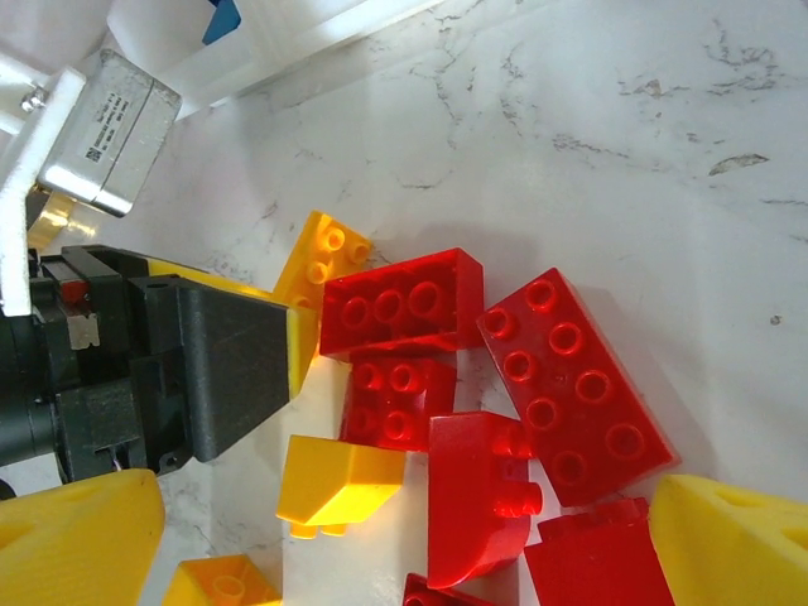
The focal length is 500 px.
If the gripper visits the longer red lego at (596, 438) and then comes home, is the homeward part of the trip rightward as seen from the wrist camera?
No
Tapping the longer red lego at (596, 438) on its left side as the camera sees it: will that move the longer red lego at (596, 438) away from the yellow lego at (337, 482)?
Yes
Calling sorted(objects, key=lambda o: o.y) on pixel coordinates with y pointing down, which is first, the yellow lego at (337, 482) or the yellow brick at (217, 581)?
The yellow lego
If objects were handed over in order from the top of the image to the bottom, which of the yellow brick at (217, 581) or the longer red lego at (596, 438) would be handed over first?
The longer red lego
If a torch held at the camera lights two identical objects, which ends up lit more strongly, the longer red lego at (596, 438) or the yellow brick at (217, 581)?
The longer red lego
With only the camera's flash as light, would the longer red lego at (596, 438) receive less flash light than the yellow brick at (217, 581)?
No
